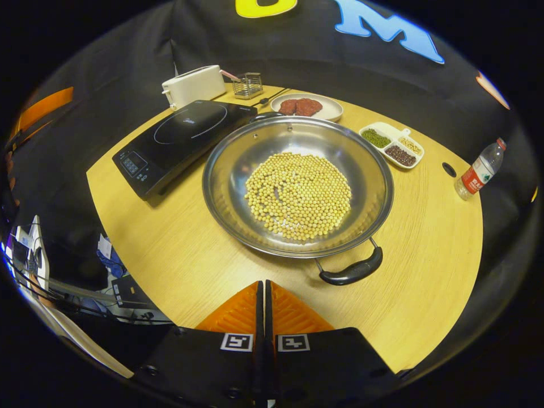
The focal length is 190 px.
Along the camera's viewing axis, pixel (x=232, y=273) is 22.4cm out.
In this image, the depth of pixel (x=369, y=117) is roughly 43.5cm.
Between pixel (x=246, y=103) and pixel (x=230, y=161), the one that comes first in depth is pixel (x=230, y=161).
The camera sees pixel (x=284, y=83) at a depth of 58.4cm.
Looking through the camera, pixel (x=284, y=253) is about 16.9cm away.
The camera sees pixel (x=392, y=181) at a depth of 21.5cm.
